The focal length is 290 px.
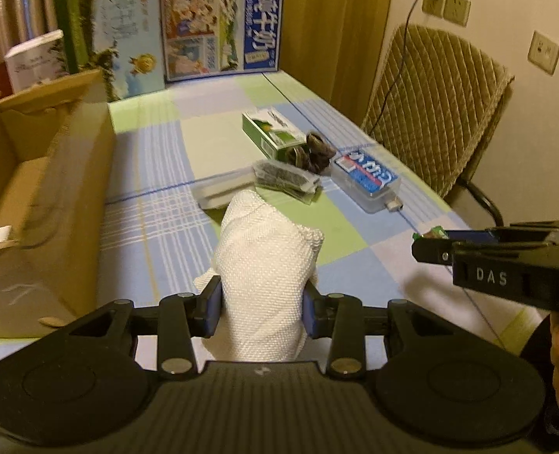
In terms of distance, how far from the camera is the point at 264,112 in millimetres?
439

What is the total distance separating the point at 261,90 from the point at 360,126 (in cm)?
65.2

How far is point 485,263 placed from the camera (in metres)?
0.117

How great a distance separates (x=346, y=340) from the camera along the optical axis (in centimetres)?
7.4

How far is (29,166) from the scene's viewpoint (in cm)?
34.7

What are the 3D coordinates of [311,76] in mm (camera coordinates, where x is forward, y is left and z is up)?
(835, -108, 478)

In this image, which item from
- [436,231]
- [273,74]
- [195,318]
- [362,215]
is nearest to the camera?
[195,318]

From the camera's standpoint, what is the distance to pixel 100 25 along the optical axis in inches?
14.67

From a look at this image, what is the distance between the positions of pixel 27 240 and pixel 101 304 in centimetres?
12.5

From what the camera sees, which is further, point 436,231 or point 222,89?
point 222,89

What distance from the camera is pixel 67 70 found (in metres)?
0.398

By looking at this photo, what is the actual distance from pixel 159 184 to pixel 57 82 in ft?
0.775

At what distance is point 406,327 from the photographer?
7.7cm

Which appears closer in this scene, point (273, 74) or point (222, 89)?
point (222, 89)

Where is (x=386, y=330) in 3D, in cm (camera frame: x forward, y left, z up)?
(9.0, -3.7, -3.6)

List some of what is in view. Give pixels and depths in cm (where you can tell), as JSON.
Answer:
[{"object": "open cardboard box", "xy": [32, 199], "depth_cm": 13.8}, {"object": "rolled white towel", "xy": [266, 265], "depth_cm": 13.3}, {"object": "checked tablecloth", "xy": [153, 215], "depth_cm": 31.7}, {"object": "candy", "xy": [431, 233]}]

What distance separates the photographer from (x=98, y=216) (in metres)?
0.285

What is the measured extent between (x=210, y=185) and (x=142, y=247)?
0.100 m
